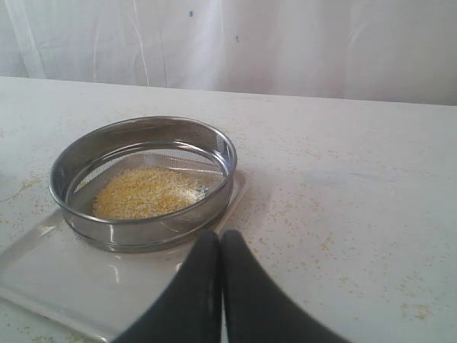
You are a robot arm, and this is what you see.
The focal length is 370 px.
(1) Vertical misalignment, gripper frame, to the white tray at (88, 289): how much and which way?
(1) up: 15.3 cm
(2) down: 15.3 cm
Solution: 2
(2) Would a 9 cm advance of the TCP along its approach vector fall short of the white tray at (88, 289)?
(1) Yes
(2) No
Solution: 1
(3) Would the gripper have to move left or right to meet the sieve at (190, 148)?
(1) right
(2) left
Solution: 2
(4) What's the approach distance from the fingertips to the sieve at (190, 148)?
(1) 82.3 cm
(2) 37.9 cm
Solution: 2
(5) can u tell if the white tray at (88, 289) is left or right of gripper
(1) right
(2) left
Solution: 2
